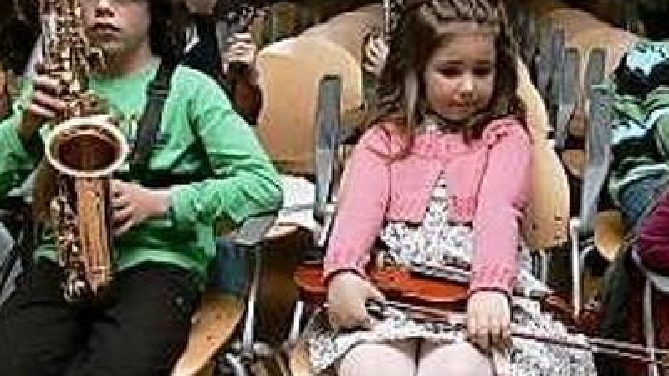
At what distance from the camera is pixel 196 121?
2320 millimetres

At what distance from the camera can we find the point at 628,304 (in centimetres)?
218

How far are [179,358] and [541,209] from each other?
732mm

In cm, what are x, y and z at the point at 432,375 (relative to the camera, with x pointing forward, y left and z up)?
(200, -16, -30)

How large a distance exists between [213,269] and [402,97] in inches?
20.8

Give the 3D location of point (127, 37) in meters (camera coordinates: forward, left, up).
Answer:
(2.32, 0.38, 0.28)

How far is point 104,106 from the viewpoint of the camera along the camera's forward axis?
89.0 inches

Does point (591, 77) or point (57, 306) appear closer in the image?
point (57, 306)

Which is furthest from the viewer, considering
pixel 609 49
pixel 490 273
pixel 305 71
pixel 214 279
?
pixel 609 49

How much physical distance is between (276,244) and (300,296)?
1078 mm

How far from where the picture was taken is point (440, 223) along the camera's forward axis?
88.1 inches

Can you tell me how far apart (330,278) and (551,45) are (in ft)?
7.19

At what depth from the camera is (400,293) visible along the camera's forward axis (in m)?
2.13

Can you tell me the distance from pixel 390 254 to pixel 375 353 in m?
0.26

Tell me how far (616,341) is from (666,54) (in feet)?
3.24

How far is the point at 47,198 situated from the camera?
2221 millimetres

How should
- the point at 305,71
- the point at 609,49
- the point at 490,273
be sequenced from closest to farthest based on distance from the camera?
the point at 490,273 → the point at 305,71 → the point at 609,49

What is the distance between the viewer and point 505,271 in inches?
82.2

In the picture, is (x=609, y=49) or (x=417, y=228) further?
(x=609, y=49)

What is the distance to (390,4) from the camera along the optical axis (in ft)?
10.4

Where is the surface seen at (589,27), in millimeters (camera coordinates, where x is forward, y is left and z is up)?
(4401, -896, 564)

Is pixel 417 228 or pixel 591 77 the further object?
pixel 591 77

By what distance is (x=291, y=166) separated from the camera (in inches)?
123
